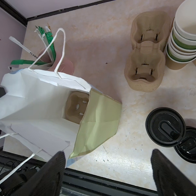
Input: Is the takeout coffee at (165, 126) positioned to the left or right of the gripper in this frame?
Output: right
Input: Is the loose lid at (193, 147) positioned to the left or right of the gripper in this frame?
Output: right
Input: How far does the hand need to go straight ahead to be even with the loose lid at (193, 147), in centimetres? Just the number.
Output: 15.3
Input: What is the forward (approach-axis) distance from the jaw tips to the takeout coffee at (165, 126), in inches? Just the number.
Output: 5.3
